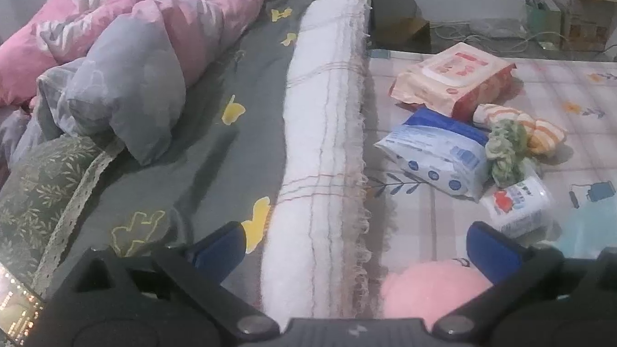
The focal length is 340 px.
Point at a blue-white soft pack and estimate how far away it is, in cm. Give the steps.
Position in the image: (438, 156)
Endpoints: (393, 129), (488, 172)
Apparent size = √((488 - 393)² + (172 - 129)²) = 104 px
Physical size ≈ 12.3 cm
Distance from the camera = focal length · physical size / apparent size = 340 · 12.3 / 104 = 40.2 cm
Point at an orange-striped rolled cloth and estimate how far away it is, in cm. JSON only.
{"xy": [532, 126], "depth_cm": 39.5}
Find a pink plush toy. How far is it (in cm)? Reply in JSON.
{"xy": [429, 291], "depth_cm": 22.0}
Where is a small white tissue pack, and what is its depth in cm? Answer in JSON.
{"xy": [521, 204], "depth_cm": 29.9}
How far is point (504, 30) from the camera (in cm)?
175.0
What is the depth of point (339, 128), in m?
0.388
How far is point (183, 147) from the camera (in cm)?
45.2
